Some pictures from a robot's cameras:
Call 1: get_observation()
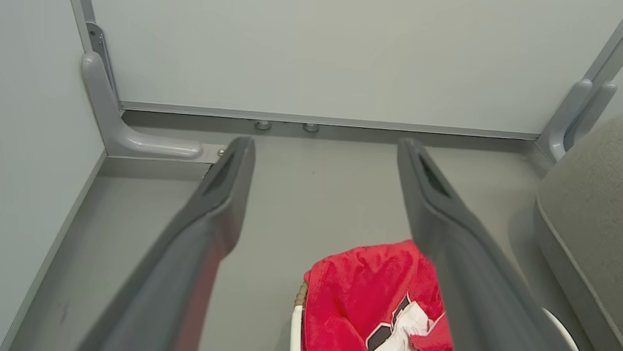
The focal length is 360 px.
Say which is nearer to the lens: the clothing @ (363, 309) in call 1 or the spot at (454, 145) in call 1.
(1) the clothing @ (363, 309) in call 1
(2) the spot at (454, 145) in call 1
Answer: 1
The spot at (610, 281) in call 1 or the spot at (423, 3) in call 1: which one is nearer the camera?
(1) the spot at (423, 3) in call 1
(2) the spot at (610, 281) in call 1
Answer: 2
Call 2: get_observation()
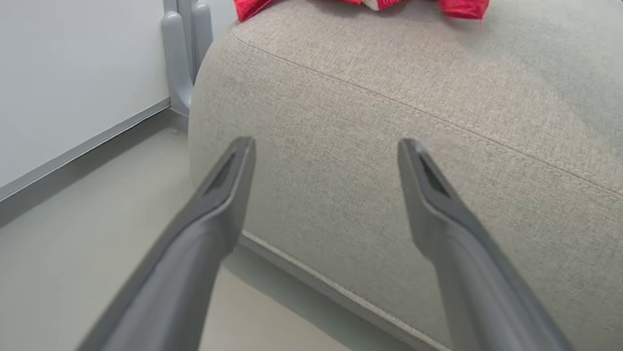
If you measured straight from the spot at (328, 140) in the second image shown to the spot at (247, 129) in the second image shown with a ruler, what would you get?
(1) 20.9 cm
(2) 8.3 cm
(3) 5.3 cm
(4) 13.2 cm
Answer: 2
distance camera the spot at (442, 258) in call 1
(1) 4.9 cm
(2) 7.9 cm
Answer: 2
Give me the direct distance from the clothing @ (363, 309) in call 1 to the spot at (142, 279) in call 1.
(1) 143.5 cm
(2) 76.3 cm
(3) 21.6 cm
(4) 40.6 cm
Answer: 4
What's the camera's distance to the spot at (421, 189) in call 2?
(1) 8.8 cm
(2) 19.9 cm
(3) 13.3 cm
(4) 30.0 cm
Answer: 1
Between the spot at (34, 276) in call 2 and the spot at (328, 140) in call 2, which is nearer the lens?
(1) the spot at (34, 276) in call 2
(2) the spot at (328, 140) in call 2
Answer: 2
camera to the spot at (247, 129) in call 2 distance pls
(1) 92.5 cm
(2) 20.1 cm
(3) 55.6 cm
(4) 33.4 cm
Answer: 4
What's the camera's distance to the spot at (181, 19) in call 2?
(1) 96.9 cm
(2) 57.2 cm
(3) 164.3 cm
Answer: 2
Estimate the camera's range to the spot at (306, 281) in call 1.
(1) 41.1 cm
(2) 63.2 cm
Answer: 1
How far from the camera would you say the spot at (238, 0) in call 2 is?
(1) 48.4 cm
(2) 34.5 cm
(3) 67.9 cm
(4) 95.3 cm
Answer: 2
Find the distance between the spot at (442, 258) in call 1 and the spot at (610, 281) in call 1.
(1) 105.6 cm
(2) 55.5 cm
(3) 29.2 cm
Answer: 2
